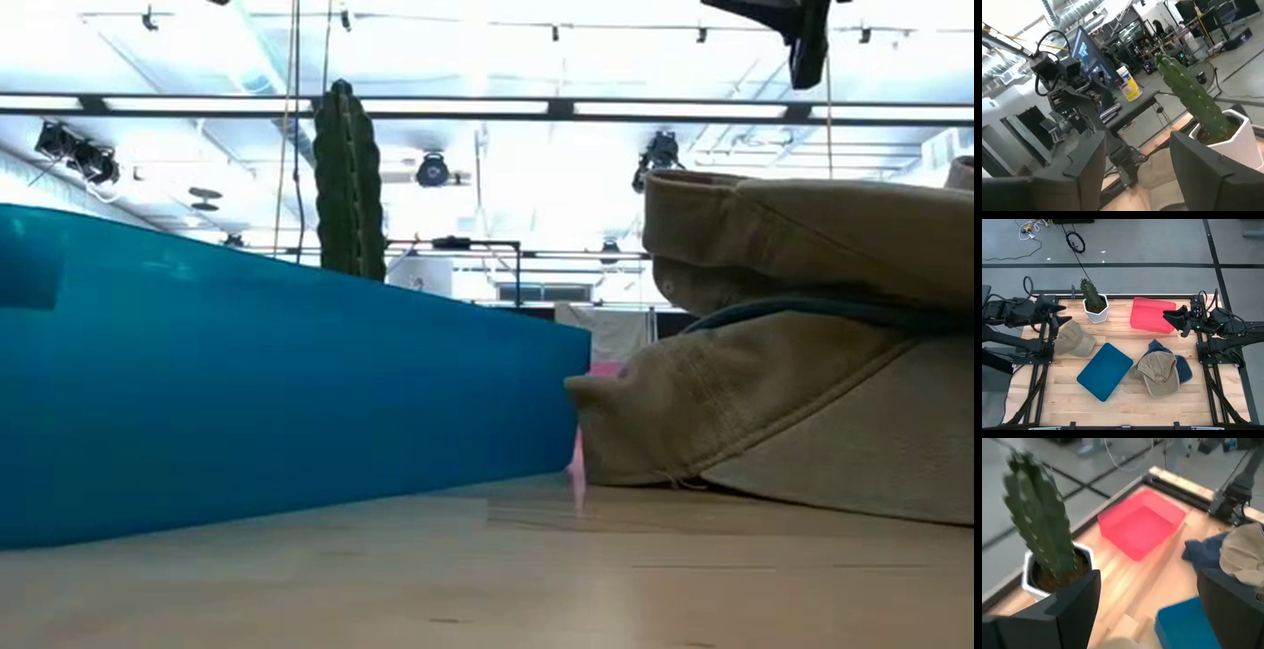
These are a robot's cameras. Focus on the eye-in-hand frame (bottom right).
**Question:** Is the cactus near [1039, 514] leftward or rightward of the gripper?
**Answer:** In the photo, the cactus near [1039, 514] is found to the left of the gripper.

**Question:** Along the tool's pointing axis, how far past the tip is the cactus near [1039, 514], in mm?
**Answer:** To be level with the cactus near [1039, 514], the gripper must still advance 116 millimeters.

